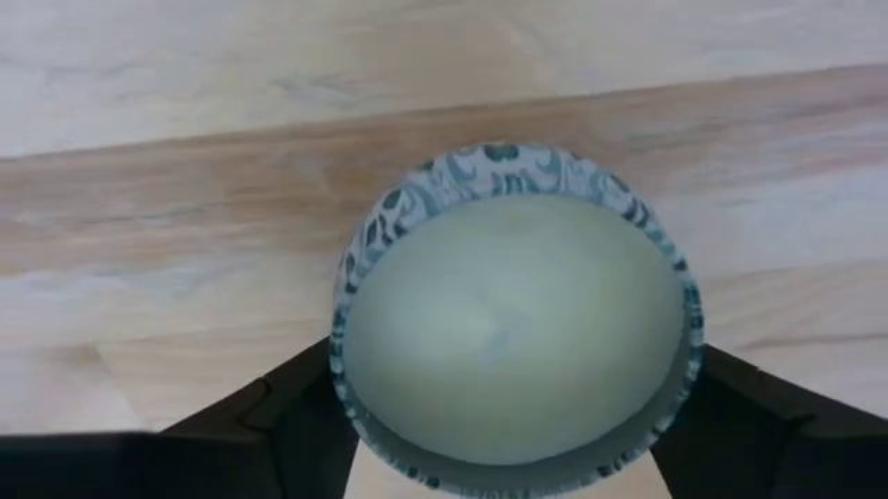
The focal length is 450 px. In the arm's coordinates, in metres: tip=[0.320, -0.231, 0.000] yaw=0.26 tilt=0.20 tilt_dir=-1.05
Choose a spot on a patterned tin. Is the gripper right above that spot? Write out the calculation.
Patterned tin: pixel (514, 326)
Spot straight below the gripper: (489, 332)
Gap right in the image ≈ 0.001 m
Gap up in the image ≈ 0.019 m
Image right, in the arm's axes = (cos(yaw), sin(yaw)) = (cos(0.26), sin(0.26)) = (0.966, 0.257)
Image up, in the arm's axes = (-sin(yaw), cos(yaw)) = (-0.257, 0.966)
Move = gap right × image right + gap up × image up = 0.001 × (0.966, 0.257) + 0.019 × (-0.257, 0.966) = (-0.004, 0.019) m
Target = tip + move = (0.320, -0.231) + (-0.004, 0.019) = (0.316, -0.212) m
Length of the move = √((-0.004)² + 0.019²) = 0.019 m
Lined up (within 0.02 m)? 0.019 < 0.02, so yes
